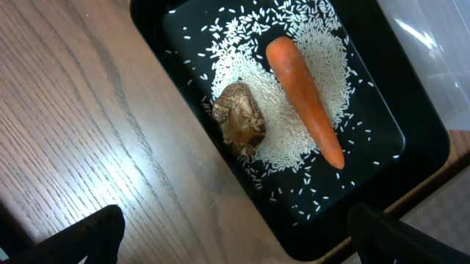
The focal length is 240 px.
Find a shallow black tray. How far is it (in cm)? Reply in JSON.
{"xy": [392, 107], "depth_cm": 25.1}
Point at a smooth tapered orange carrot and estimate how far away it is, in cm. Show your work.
Location: (286, 61)
Edge pixels: (274, 40), (344, 164)
Size in pixels = sqrt((344 - 274)^2 + (164 - 40)^2) = 142 px
True size ≈ 13.4 cm
Depth = focal length * true size / size in pixels = 240 * 13.4 / 142 = 22.6 cm
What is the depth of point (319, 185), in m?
0.25
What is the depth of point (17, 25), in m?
0.20
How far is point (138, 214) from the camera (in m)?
0.23
